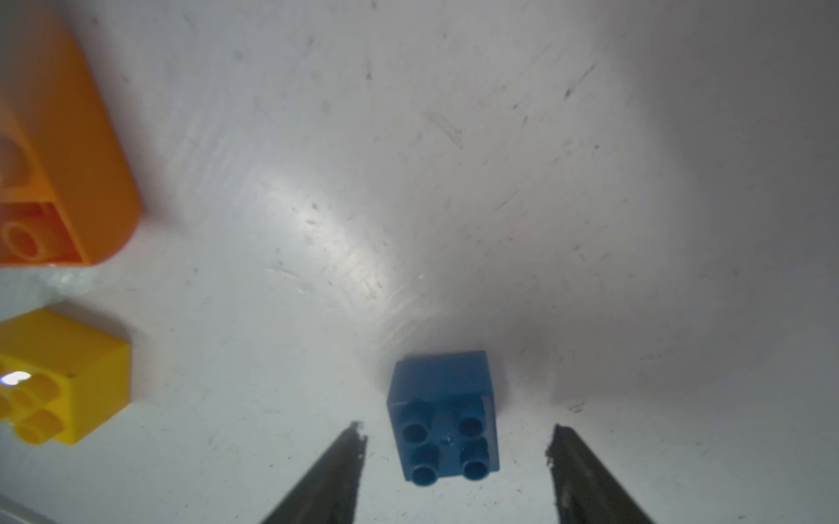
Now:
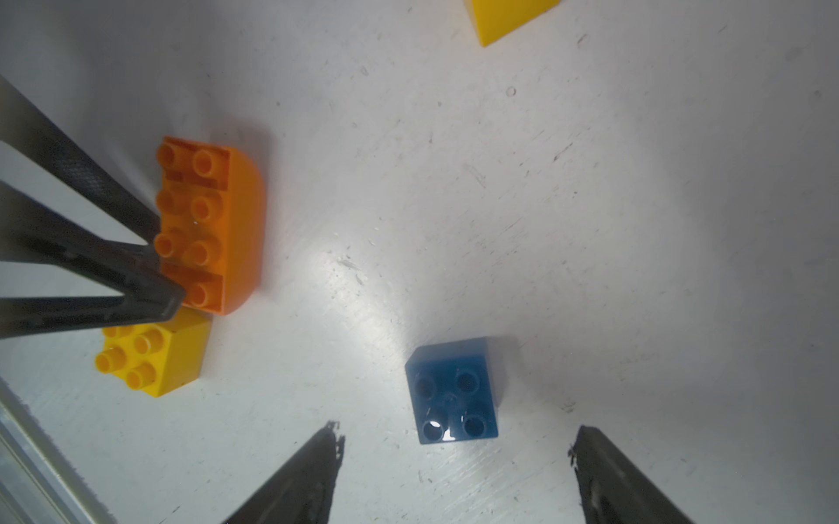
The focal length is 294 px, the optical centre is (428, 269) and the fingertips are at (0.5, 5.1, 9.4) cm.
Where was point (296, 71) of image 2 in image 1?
out of view
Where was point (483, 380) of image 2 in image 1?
[487, 416]
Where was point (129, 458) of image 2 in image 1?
[87, 494]
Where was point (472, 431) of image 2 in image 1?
[472, 474]
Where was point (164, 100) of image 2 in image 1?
out of view
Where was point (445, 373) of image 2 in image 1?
[440, 416]
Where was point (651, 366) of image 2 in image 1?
[677, 359]
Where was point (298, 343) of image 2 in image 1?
[243, 369]
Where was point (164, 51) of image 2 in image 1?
out of view
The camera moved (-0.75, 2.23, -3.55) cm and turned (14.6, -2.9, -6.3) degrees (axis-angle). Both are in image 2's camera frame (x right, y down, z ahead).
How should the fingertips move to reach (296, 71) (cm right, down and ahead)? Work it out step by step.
Match in image 1: out of view, so can't triangulate
Estimated depth ~ 12.3 cm
Right of the camera ~ -5.6 cm
Down from the camera ~ -7.8 cm
From the fingertips = (right, down, depth) - fingertips = (-5.6, -7.8, 12.3) - (0.5, 5.1, 9.4) = (-6.1, -12.9, 2.9) cm
Between the fingers? no
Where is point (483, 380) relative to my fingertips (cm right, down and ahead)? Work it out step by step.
Match in image 1: (487, 416)
Lens distortion: small
Corrected for the turn = (487, 416) rotated by (-14.6, 2.9, 6.3) degrees = (491, 537)
Shift in y = 537 - 380 = 157 px
Pixels from centre = 537 - 269 = 268 px
Depth = (focal length * move down - pixels from centre * move ahead) / shift = (294 * 2.23 - 268 * (-3.55)) / 157 = (655.62 - (-951.4)) / 157 = 1607.02 / 157 = 10.2 cm
Right of the camera ~ 1.9 cm
Down from the camera ~ 3.6 cm
From the fingertips = (right, down, depth) - fingertips = (1.9, 3.6, 10.2) - (0.5, 5.1, 9.4) = (1.4, -1.5, 0.8) cm
Between the fingers? maybe
